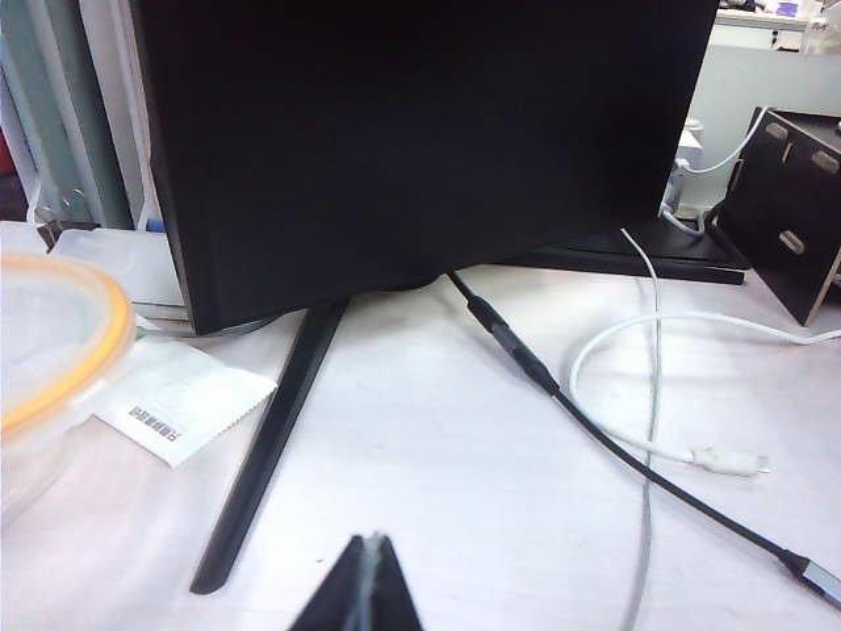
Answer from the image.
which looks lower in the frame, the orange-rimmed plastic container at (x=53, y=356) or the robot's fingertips the robot's fingertips
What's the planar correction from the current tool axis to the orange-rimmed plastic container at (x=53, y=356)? 6 inches to the left / 2 inches down
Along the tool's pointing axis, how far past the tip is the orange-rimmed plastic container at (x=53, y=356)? about 5 inches
